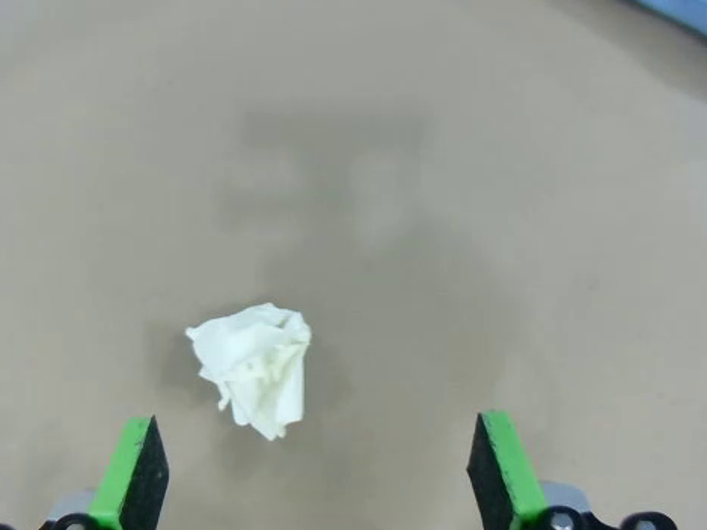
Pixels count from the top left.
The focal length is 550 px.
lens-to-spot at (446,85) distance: 9.1 inches
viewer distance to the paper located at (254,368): 8.5 inches
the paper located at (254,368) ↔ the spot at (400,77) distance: 5.5 inches
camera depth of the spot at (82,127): 8.9 inches
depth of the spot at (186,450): 9.4 inches
